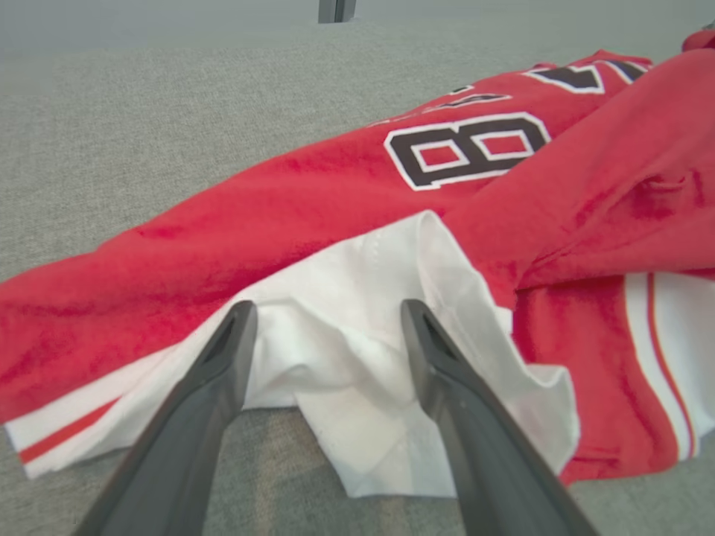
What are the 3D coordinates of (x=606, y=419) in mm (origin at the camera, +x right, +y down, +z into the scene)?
(91, 55, 131)

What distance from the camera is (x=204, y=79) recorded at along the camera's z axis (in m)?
0.227

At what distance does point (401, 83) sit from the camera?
24.8 cm

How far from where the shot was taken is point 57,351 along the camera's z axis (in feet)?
0.316

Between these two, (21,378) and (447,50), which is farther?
(447,50)

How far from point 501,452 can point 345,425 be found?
5.7 centimetres

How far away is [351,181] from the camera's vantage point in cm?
13.4

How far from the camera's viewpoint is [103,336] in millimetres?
101

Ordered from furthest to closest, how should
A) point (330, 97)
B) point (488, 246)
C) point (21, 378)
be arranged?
point (330, 97)
point (488, 246)
point (21, 378)

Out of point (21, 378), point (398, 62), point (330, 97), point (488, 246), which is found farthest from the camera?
point (398, 62)

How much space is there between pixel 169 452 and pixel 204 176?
143 millimetres

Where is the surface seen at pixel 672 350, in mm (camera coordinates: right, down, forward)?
(126, 33, 145)

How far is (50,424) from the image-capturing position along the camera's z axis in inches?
3.55

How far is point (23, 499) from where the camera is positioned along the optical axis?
0.312 feet

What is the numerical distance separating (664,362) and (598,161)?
84mm

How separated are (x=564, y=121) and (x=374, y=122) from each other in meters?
0.101

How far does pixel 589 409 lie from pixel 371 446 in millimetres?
83

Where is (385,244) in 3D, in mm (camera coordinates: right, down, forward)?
(8, -7, 106)

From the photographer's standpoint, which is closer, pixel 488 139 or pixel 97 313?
pixel 97 313

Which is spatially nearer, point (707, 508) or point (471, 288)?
point (471, 288)

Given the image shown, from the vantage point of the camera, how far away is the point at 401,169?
0.139 m

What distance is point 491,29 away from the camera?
338mm

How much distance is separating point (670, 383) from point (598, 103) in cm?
11.6
